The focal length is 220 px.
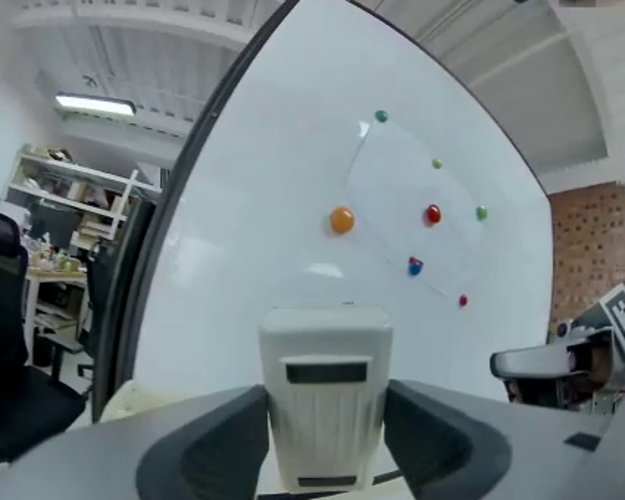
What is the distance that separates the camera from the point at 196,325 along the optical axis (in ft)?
0.653

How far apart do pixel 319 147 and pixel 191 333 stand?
260 mm

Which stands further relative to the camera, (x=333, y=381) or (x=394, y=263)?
(x=394, y=263)

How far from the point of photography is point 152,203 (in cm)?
19.4

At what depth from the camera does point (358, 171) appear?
294mm

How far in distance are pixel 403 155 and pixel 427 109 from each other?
160 millimetres

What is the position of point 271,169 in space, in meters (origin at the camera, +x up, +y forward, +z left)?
(0.092, 0.248, 0.047)

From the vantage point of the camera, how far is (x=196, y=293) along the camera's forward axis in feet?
0.667

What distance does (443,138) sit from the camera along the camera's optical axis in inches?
15.20

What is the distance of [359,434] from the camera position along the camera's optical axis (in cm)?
7.4

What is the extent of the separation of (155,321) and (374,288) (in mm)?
255

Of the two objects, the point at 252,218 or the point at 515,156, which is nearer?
the point at 252,218

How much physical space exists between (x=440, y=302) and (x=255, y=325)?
295 mm

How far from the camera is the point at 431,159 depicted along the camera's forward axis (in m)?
0.360

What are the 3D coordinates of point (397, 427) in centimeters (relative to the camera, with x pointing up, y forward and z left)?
(-7.0, 6.8, -3.3)

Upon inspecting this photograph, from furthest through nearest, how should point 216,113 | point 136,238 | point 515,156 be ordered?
point 515,156
point 216,113
point 136,238

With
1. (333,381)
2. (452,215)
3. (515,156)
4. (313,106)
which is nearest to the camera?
(333,381)

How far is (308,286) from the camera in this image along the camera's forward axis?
249 mm

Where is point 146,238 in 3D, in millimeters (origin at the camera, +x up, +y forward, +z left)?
(13, 190, 160)

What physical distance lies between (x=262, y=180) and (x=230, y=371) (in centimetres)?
20.9

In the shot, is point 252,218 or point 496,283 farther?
point 496,283

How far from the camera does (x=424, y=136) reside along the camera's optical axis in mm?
361

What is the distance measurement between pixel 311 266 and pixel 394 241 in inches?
5.22
